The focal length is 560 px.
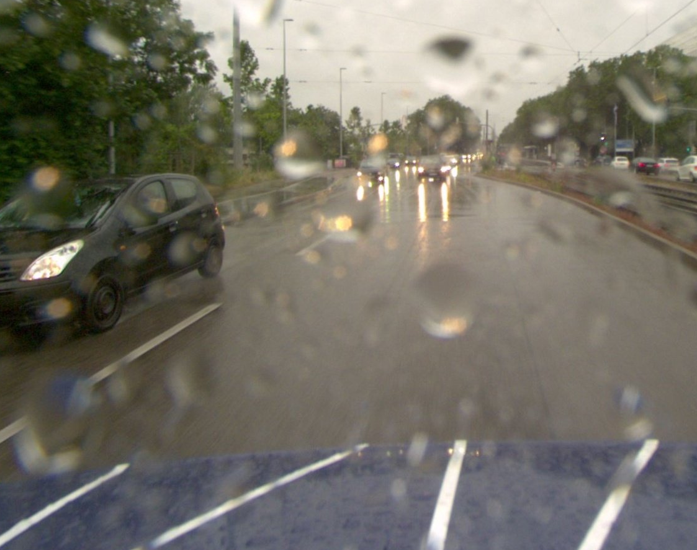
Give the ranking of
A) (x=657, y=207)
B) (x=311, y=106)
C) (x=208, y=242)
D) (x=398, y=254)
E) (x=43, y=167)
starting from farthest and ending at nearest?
(x=311, y=106), (x=657, y=207), (x=43, y=167), (x=398, y=254), (x=208, y=242)

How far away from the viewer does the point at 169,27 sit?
19466mm

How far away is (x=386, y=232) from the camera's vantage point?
12235 millimetres

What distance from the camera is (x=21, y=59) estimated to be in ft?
39.6

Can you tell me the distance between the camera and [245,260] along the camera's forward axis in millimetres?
9719

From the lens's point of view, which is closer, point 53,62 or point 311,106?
point 53,62

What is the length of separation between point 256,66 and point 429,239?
89.7 ft

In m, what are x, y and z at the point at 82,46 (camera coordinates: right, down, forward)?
(-6.54, -5.82, 15.00)

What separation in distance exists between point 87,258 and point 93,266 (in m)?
0.10

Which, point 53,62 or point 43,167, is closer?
point 53,62

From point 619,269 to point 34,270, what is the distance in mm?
6811

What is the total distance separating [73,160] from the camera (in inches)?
647

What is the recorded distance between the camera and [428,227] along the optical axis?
12664mm

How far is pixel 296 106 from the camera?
4692cm

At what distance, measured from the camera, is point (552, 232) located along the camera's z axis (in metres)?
11.4

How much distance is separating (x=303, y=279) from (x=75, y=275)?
10.2 ft

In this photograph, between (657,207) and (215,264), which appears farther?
(657,207)

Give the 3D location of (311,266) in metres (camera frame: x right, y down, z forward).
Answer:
(-0.47, -0.16, 9.09)

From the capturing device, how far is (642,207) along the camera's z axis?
18413 millimetres

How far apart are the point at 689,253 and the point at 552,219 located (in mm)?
4155

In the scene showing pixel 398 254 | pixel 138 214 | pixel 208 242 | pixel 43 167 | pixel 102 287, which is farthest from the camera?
pixel 43 167

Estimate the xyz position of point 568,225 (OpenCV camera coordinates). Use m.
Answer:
(5.09, -1.06, 12.37)

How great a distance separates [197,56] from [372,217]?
35.7ft
